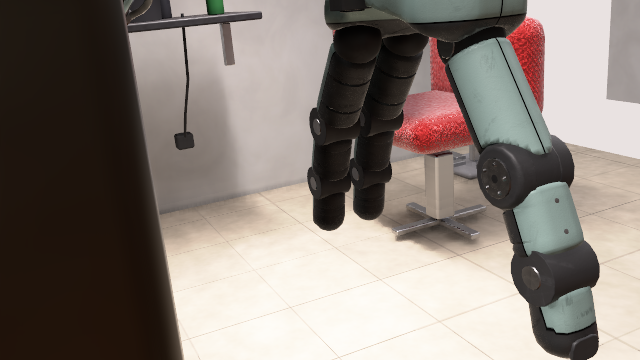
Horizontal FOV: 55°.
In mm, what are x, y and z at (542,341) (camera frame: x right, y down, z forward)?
(89, 65, 247)

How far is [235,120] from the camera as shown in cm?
405.0

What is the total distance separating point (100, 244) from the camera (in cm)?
15.7

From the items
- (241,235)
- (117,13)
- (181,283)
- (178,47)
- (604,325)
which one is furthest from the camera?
(178,47)

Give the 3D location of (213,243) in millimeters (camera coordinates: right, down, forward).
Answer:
(-594, 354, 3424)

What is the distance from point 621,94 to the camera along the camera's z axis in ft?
19.854

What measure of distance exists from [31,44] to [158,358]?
0.090 m

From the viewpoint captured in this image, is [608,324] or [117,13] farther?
[608,324]

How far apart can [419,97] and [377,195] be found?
2.973m

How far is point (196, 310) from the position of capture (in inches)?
106.19

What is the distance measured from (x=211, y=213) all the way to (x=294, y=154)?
0.751 meters

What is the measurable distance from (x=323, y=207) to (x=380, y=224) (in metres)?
3.120

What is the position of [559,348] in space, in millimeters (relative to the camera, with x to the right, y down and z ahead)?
(94, 66, 241)

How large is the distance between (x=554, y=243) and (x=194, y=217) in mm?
3740

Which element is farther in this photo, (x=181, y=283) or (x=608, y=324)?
(x=181, y=283)

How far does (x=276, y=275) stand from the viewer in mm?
2965

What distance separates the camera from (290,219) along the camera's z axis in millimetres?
3684

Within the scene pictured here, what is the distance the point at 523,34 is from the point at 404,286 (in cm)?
128.9

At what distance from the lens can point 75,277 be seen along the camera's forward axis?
156 mm

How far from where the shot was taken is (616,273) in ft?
8.836

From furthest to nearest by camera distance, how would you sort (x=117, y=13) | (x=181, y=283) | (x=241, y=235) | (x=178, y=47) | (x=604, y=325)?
(x=178, y=47), (x=241, y=235), (x=181, y=283), (x=604, y=325), (x=117, y=13)

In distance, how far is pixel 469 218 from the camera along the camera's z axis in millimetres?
3455

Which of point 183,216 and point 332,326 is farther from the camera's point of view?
point 183,216
